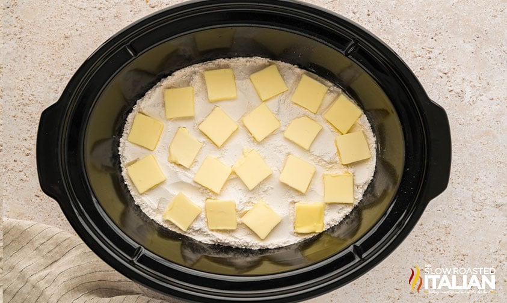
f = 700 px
**If I'm looking through this camera, how far away is the slow cooker handle near (438, 149)? Use a full sentence.**
The camera's distance to the slow cooker handle near (438, 149) comes out to 65.8 centimetres.

**I need to know if the yellow butter slice near (261, 219) is closer than 50 centimetres to the camera. Write 1 for yes and 0 for no.**
0

**Give me the range from the camera to the cube of butter near (218, 126). Use a full sentence.**
The cube of butter near (218, 126) appears at a camera distance of 72.1 centimetres.

**Does the spot at (12, 167) appear closer to the camera than the spot at (362, 43) in this picture? Write 1 for yes and 0 for no.**
0

**What's the depth of the spot at (85, 132) in this frame? Tell me briefly.**
The depth of the spot at (85, 132) is 66.8 centimetres.

